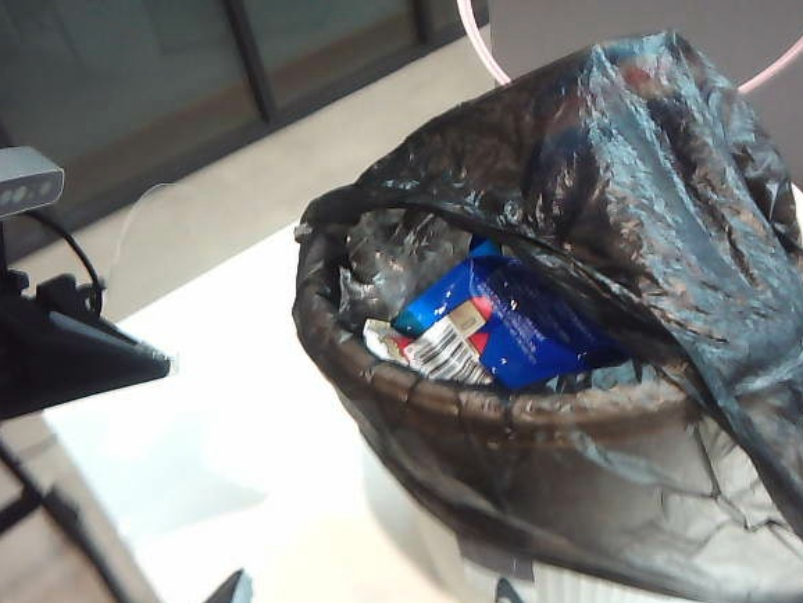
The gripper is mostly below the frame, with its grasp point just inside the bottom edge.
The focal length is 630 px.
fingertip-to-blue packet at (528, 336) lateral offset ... Right: 0.050 m.
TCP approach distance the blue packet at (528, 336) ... 0.175 m.
